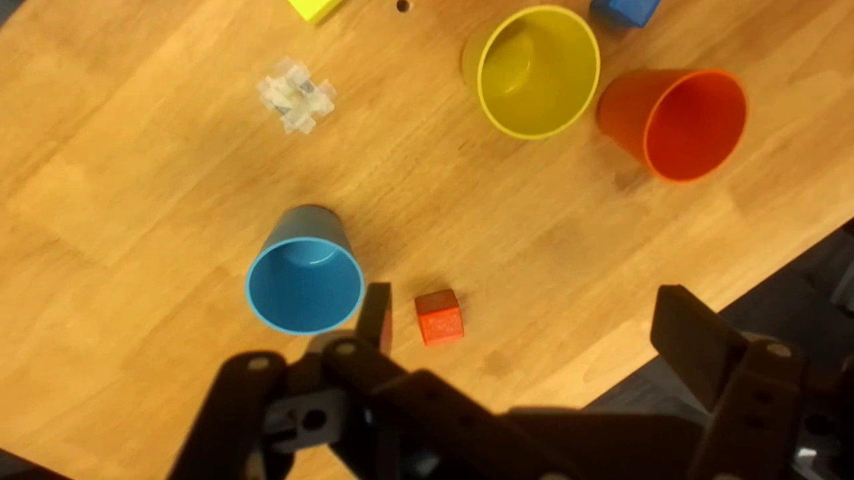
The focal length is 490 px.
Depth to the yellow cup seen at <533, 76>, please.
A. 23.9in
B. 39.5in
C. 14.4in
C. 14.4in
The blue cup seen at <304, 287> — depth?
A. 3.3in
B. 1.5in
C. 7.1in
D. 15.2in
D. 15.2in
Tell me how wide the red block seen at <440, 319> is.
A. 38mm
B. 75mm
A. 38mm
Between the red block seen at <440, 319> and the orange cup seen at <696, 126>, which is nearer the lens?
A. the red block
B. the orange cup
B. the orange cup
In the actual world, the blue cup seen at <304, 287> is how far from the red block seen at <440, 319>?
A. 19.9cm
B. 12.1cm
B. 12.1cm
